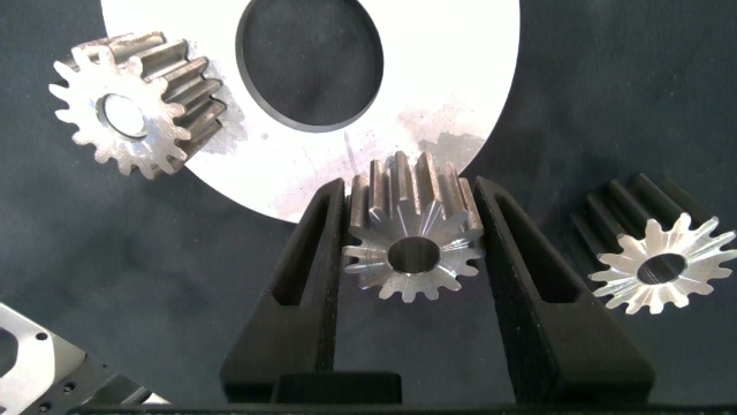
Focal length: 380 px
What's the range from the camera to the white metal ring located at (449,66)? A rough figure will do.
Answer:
approx. 13cm
